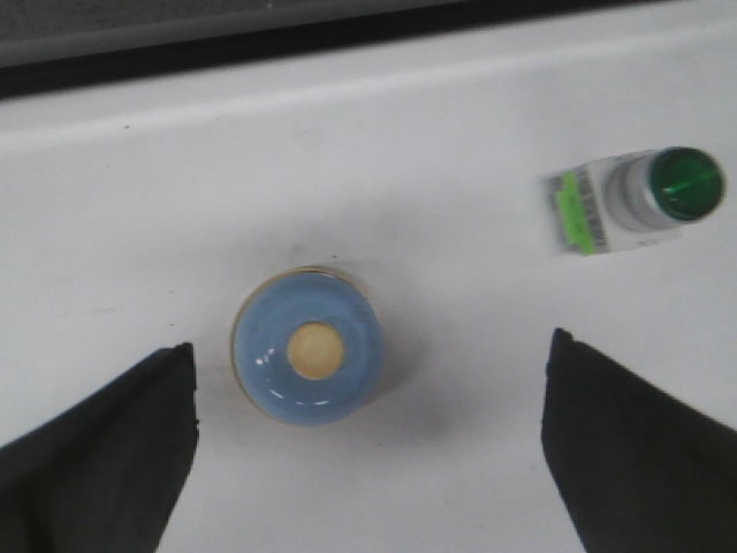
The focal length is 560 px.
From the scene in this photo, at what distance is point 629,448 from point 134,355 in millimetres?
202

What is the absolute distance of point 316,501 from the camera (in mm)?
238

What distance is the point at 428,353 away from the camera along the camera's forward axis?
0.827ft

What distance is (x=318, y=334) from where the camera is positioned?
0.205 m

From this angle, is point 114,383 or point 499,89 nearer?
point 114,383

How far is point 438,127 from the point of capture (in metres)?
0.265

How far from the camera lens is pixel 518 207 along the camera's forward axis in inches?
10.47

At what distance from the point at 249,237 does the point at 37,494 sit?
0.187m

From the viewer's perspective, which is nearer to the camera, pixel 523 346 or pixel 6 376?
pixel 6 376

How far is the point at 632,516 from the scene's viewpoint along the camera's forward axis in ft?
0.267

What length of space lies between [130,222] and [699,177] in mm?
217

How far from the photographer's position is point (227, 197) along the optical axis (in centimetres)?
24.7

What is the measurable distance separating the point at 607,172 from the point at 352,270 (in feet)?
0.365

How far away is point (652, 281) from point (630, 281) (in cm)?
1.1

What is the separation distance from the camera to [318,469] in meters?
0.240

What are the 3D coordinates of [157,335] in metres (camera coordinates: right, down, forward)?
(-0.088, 0.035, 0.236)

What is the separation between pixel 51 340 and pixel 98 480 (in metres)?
0.180

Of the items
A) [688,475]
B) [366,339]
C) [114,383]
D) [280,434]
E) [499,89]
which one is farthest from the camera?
[499,89]

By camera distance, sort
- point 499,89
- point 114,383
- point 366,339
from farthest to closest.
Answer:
point 499,89 → point 366,339 → point 114,383

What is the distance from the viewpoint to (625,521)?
0.083 metres

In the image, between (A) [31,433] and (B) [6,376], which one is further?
(B) [6,376]

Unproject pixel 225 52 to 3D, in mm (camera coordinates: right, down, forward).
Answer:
(-65, -89, 254)

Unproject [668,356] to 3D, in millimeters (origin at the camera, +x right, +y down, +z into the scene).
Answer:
(140, 49, 267)
